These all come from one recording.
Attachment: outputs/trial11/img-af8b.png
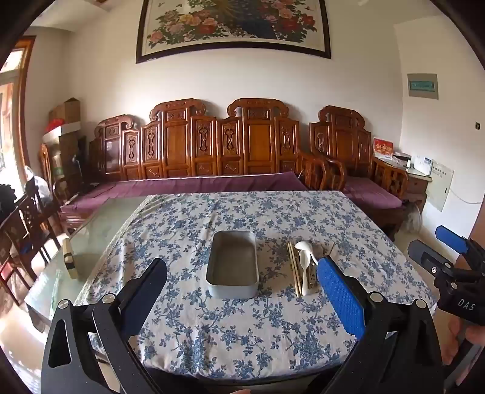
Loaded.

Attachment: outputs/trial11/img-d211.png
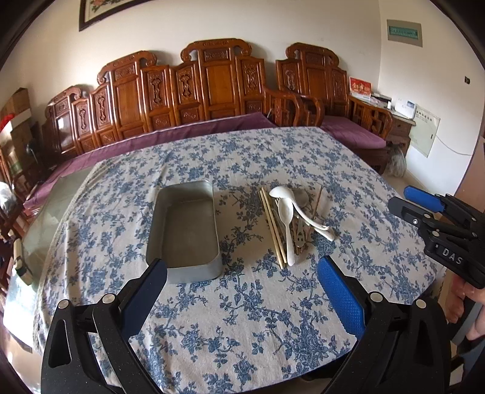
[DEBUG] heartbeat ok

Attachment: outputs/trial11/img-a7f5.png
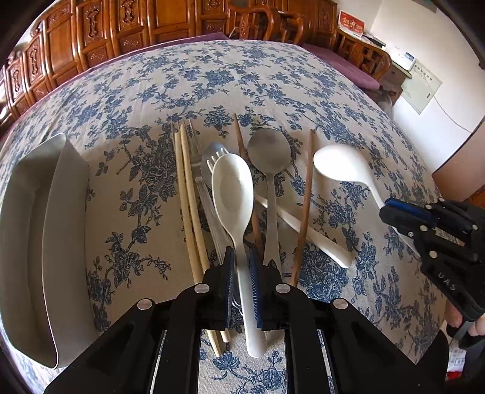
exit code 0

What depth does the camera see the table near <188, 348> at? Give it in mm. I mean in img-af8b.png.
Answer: About 282 millimetres from the camera.
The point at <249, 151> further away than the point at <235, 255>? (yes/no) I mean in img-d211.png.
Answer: Yes.
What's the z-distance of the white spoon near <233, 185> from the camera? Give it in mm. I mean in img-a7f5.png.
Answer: The depth is 147 millimetres.
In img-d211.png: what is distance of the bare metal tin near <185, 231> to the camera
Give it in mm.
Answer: The camera is 366 millimetres from the bare metal tin near <185, 231>.
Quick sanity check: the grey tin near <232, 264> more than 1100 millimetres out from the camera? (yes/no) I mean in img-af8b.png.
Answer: No.
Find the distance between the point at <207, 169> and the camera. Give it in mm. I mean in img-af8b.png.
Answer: Somewhere near 1531 millimetres.
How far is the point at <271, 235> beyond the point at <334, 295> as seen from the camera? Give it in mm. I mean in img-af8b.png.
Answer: By about 538 millimetres.
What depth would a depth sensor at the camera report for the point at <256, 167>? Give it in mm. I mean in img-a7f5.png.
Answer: Somewhere near 169 millimetres.
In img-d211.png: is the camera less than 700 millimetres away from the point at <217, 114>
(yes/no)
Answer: No.
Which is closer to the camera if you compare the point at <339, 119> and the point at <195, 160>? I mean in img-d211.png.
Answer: the point at <195, 160>
